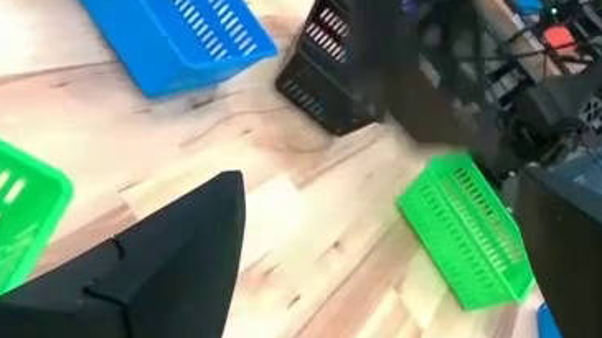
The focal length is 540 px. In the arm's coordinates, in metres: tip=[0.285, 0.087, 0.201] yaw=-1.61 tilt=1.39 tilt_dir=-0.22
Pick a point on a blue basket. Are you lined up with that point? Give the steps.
Blue basket: at (149, 27)
Where the gripper would land if it went straight down: below the image
Error right in the image ≈ -0.037 m
Error up in the image ≈ 0.245 m
Image right, in the arm's axes = (cos(yaw), sin(yaw)) = (cos(-1.61), sin(-1.61)) = (-0.039, -0.999)
Image up, in the arm's axes = (-sin(yaw), cos(yaw)) = (0.999, -0.039)
Move = error right × image right + error up × image up = -0.037 × (-0.039, -0.999) + 0.245 × (0.999, -0.039) = (0.246, 0.027) m
Goal = tip + move = (0.285, 0.087) + (0.246, 0.027) = (0.531, 0.114) m
Distance to move = √(0.246² + 0.027²) = 0.247 m
Lined up (within 0.02 m)? 0.247 ≥ 0.02, so no
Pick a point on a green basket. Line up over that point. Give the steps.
Green basket: at (460, 220)
Where the gripper would land if it went straight down: below the image
Error right in the image ≈ 0.292 m
Error up in the image ≈ 0.273 m
Image right, in the arm's axes = (cos(yaw), sin(yaw)) = (cos(-1.61), sin(-1.61)) = (-0.039, -0.999)
Image up, in the arm's axes = (-sin(yaw), cos(yaw)) = (0.999, -0.039)
Move = error right × image right + error up × image up = 0.292 × (-0.039, -0.999) + 0.273 × (0.999, -0.039) = (0.261, -0.302) m
Goal = tip + move = (0.285, 0.087) + (0.261, -0.302) = (0.546, -0.215) m
Distance to move = √(0.261² + (-0.302)²) = 0.399 m
Lined up before moving (within 0.02 m)? 0.399 ≥ 0.02, so no
